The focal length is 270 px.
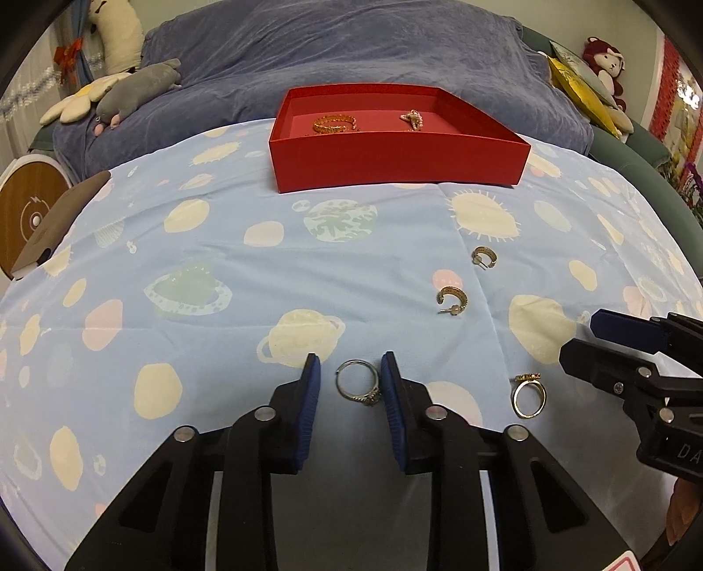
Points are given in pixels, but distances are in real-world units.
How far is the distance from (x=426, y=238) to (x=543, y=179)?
225 mm

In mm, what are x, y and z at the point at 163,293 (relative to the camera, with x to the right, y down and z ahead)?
(-127, -1, 150)

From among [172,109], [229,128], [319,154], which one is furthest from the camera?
[172,109]

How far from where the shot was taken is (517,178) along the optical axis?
22.3 cm

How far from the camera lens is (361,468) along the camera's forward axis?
98mm

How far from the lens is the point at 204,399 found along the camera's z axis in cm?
11.3

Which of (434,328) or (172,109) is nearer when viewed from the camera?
(434,328)

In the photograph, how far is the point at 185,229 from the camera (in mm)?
187

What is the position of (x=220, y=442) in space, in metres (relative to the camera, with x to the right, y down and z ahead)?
(-0.041, 0.046, 0.068)

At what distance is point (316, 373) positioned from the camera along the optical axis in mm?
114

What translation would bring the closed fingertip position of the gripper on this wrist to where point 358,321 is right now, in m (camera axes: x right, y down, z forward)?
(0.003, -0.021, 0.011)

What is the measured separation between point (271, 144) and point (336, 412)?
185mm

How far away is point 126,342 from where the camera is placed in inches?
4.98

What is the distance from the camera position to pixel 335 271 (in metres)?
0.161

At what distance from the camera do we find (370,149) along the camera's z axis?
0.630ft

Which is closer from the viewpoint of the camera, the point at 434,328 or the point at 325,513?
the point at 325,513

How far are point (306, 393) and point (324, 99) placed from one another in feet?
1.346

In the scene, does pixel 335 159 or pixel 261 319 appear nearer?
pixel 261 319

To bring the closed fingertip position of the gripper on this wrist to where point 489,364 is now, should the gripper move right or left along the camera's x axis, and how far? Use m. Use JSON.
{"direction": "right", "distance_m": 0.072}

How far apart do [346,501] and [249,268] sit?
5.53 inches

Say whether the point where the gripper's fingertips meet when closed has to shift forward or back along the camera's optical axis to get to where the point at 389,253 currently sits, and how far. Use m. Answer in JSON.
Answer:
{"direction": "forward", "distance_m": 0.040}

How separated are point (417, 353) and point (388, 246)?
0.248 ft

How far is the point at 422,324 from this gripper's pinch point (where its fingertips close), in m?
0.043

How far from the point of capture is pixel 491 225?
0.633 ft

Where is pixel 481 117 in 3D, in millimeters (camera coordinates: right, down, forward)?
(157, -218, 255)

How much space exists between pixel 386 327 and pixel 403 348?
0.014 metres

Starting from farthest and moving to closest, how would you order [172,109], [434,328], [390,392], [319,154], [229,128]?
[172,109]
[229,128]
[319,154]
[434,328]
[390,392]
